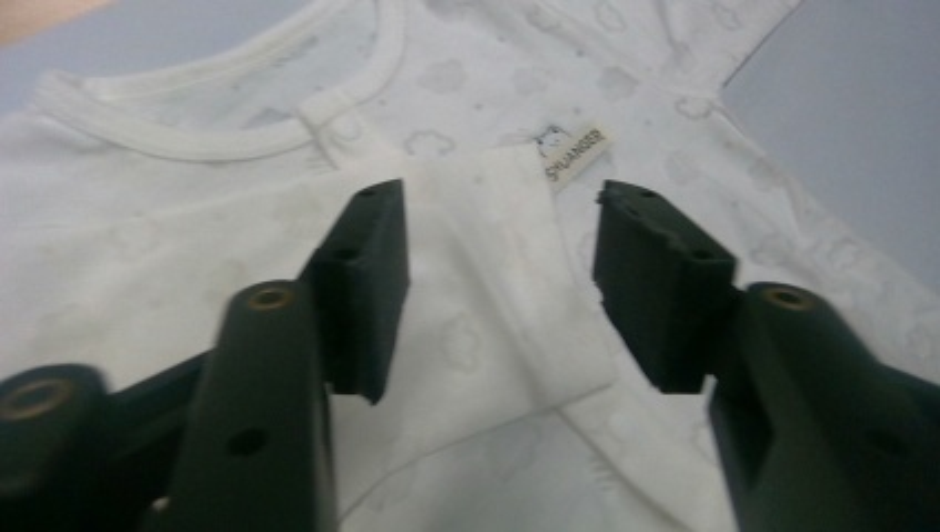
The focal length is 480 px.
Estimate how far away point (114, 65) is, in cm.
15.8
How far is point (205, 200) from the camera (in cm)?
14.7
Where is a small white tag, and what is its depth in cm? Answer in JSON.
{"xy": [568, 149], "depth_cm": 18.0}
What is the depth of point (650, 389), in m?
0.154
